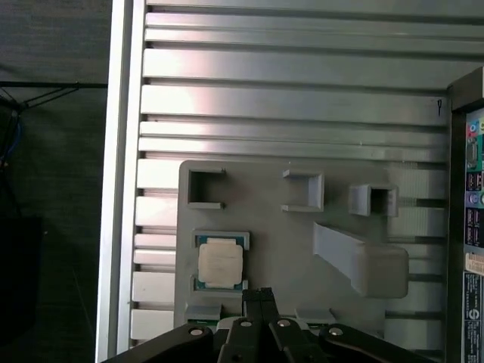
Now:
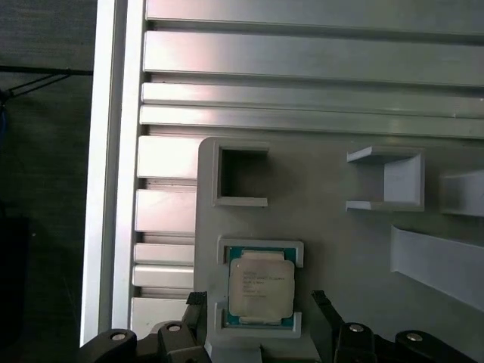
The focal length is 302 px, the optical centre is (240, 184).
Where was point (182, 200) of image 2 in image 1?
[168, 203]
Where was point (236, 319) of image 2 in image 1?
[203, 284]
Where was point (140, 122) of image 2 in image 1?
[139, 149]
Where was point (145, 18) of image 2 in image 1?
[142, 76]
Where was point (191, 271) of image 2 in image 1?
[174, 253]
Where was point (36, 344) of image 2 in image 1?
[49, 332]
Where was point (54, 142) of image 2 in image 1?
[64, 148]
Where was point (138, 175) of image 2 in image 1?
[138, 186]
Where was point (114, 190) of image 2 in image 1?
[121, 196]
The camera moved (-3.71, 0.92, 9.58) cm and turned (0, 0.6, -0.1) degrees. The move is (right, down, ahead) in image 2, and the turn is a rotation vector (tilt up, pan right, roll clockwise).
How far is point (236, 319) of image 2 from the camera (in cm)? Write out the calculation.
Same point in image 1: (203, 284)
Lens distortion: small
With the camera's turn undone = (203, 284) rotated by (0, -0.6, 0.1) degrees = (200, 284)
Disparity in x = 200 - 236 = -36 px
Pixels from centre = 200 - 240 = -40 px
Depth = (focal length · move right - pixels from centre · move ahead) / disparity = (302 · (-3.71) - (-40) · 9.58) / (-36) = (-1120.42 - (-383.2)) / (-36) = -737.22 / (-36) = 20.5 cm
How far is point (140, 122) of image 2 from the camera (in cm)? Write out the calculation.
Same point in image 1: (139, 149)
Lens distortion: small
With the camera's turn undone = (139, 149) rotated by (0, -0.6, 0.1) degrees = (136, 149)
Disparity in y = 149 - 122 = 27 px
Pixels from centre = 149 - 184 = -35 px
Depth = (focal length · move down - pixels from centre · move ahead) / disparity = (302 · 0.92 - (-35) · 9.58) / 27 = (277.84 - (-335.3)) / 27 = 613.14 / 27 = 22.7 cm
